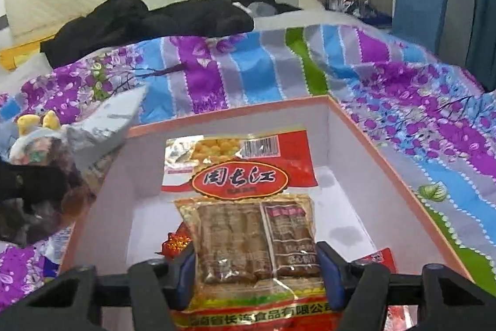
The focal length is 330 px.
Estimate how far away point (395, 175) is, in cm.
28.5
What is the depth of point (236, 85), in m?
0.69
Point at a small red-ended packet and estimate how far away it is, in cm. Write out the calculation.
Position in the image: (250, 165)
Opposite edges: (164, 170), (312, 160)
Apparent span = √((312 − 164)² + (170 − 160)²) = 148 px
True span ≈ 8.6 cm
Depth = focal length × true span ÷ apparent span = 330 × 8.6 ÷ 148 = 19.2 cm
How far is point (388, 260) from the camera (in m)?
0.31
